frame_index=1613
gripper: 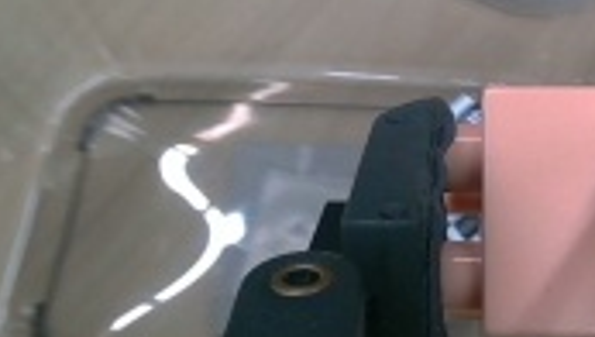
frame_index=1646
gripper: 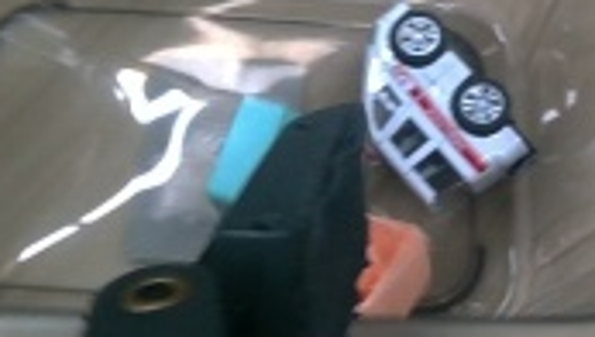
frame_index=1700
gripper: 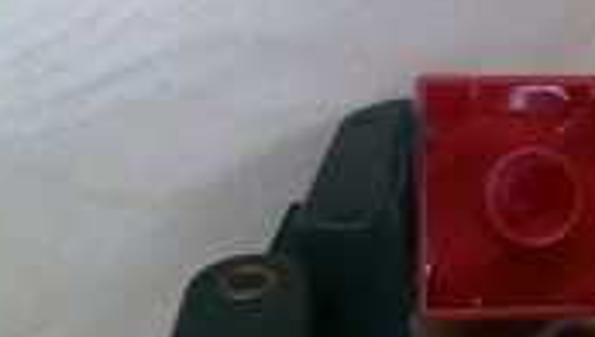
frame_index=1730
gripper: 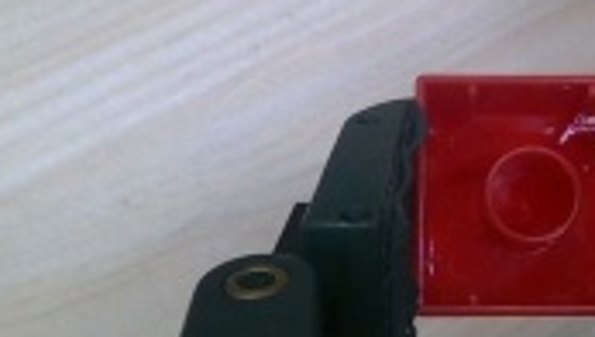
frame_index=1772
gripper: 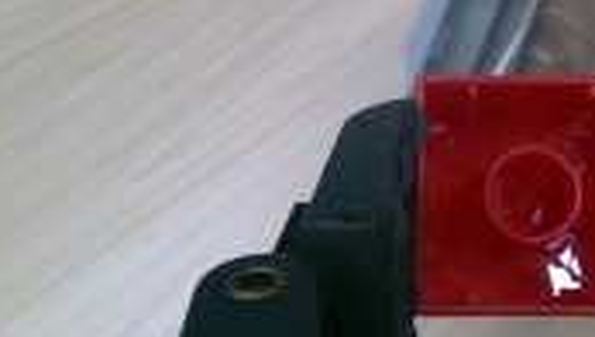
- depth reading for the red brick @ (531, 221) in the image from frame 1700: 3.5 inches
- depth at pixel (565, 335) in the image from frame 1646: 4.2 inches
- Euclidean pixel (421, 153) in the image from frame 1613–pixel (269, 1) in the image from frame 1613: 9.3 inches
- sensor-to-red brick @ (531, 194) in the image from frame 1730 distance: 3.9 inches
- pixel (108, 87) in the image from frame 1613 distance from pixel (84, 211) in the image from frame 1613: 2.0 inches
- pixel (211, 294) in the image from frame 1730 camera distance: 3.0 inches
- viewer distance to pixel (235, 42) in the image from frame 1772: 13.9 inches
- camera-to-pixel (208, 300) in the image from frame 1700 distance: 2.8 inches
